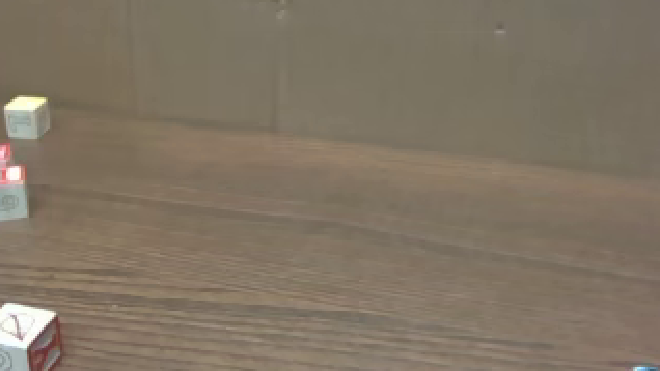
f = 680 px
[request] Which one's further back, the surface at column 575, row 258 or the surface at column 135, row 173? Tell me briefly.
[reply] That would be the surface at column 135, row 173.
[request] Looking from the camera, how much further away is the surface at column 200, row 144 than the surface at column 627, row 295, in centimeters? Tell me briefly.
[reply] By about 17.2 cm.
[request] The surface at column 482, row 154 and the surface at column 536, row 301: which is further from the camera? Tell me briefly.
[reply] The surface at column 482, row 154.
[request] Give the depth of the surface at column 67, row 63 relative to the camera. Use centimeters. Tell me briefly.
[reply] I'd say 66.9 cm.
[request] How far do you reckon the surface at column 575, row 258 is from the surface at column 200, row 144, in centimeters? Tell me briefly.
[reply] Straight line: 33.4 cm.
[request] Between the surface at column 135, row 173 and the surface at column 627, row 295, how far is it, in centimeters? Tell me briefly.
[reply] Around 38.0 cm.
[request] I need the actual distance from the surface at column 67, row 63 to the surface at column 482, row 154, not the on-screen one. Use centimeters. Tell me briefly.
[reply] About 42.0 cm apart.
